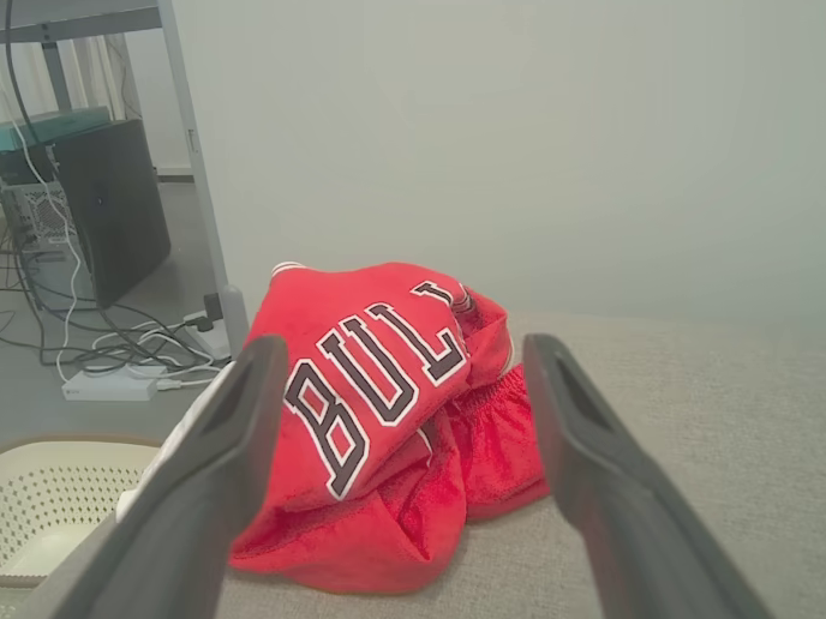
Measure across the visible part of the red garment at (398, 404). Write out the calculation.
Actual span ≈ 16.9 cm
Endpoints: (383, 591), (410, 265)
Apparent span = √((410 − 383)² + (591 − 265)²) = 327 px
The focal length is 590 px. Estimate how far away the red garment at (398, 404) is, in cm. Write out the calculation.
Distance = focal length × actual span ÷ apparent span = 590 × 16.9 ÷ 327 = 30.5 cm
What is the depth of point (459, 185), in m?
0.799
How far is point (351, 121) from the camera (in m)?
0.814
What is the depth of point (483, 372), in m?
0.308
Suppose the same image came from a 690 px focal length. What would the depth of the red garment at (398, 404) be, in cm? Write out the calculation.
Distance = focal length × actual span ÷ apparent span = 690 × 16.9 ÷ 327 = 35.7 cm
